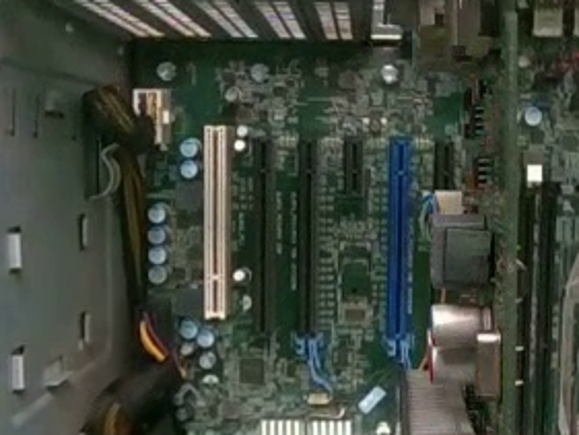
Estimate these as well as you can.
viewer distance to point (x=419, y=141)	368 millimeters.
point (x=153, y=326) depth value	357 millimeters.
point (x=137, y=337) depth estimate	380 millimeters.
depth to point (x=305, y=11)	295 millimeters.
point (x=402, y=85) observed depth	368 millimeters.
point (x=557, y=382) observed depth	367 millimeters.
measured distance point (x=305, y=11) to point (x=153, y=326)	150 millimeters.
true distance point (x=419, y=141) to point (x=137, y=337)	156 millimeters.
